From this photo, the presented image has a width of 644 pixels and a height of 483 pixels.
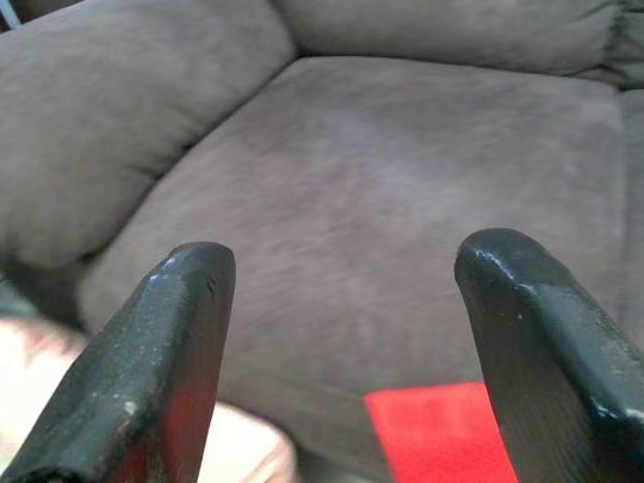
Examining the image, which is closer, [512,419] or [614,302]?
[512,419]

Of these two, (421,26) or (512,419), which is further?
(421,26)

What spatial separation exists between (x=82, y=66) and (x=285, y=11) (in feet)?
1.128

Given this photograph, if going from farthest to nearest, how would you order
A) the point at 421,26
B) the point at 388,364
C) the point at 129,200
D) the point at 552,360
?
the point at 421,26 > the point at 129,200 > the point at 388,364 > the point at 552,360

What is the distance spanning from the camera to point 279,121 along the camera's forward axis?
1.938ft

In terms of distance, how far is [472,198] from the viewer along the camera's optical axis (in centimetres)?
45.6

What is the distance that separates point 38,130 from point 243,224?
0.719 feet

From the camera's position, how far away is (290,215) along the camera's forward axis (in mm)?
470

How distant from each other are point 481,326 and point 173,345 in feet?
0.196

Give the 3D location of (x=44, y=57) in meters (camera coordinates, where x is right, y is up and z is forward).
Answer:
(-0.299, 0.198, 0.514)

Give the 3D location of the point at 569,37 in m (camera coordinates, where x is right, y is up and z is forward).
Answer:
(0.322, 0.266, 0.626)

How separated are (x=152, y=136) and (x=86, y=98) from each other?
0.075m

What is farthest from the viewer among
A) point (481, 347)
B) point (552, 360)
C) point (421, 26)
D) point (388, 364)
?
point (421, 26)

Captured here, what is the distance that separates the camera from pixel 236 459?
17.92 inches

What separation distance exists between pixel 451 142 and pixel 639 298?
0.229 metres

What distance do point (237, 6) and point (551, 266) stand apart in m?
0.725

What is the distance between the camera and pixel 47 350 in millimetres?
557

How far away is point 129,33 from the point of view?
573 millimetres

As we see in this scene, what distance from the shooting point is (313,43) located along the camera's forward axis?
75.5 cm

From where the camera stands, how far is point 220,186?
1.693 ft

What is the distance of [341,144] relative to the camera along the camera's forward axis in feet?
1.742

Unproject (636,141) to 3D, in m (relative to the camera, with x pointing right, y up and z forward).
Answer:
(0.342, 0.109, 0.527)

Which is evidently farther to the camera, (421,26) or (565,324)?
(421,26)
